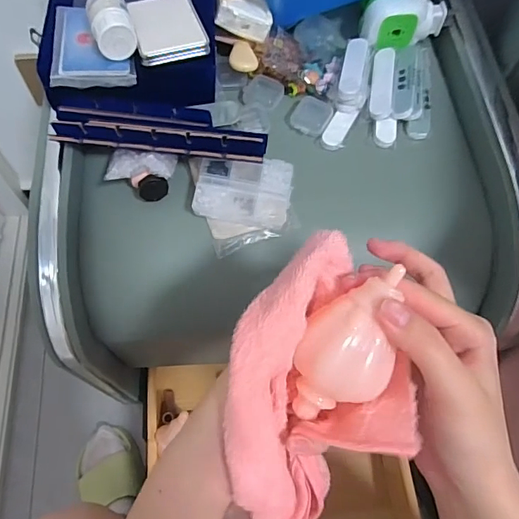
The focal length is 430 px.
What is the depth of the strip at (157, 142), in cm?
36.8
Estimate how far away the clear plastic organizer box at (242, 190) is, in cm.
38.4
